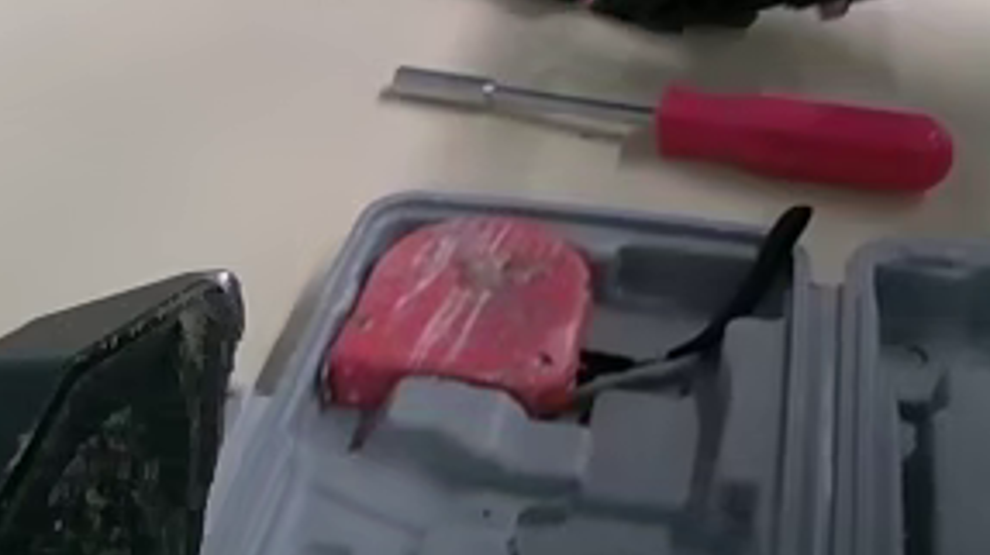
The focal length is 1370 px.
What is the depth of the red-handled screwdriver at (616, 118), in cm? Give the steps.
Physical size ≈ 17.1 cm
Endpoints: (387, 93), (953, 156)
Apparent size = √((953 - 387)² + (156 - 93)²) = 569 px
Distance = focal length × physical size / apparent size = 1370 × 17.1 / 569 = 41.2 cm
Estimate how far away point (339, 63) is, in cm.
44.1
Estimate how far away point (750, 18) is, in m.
0.445
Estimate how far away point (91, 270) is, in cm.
35.9
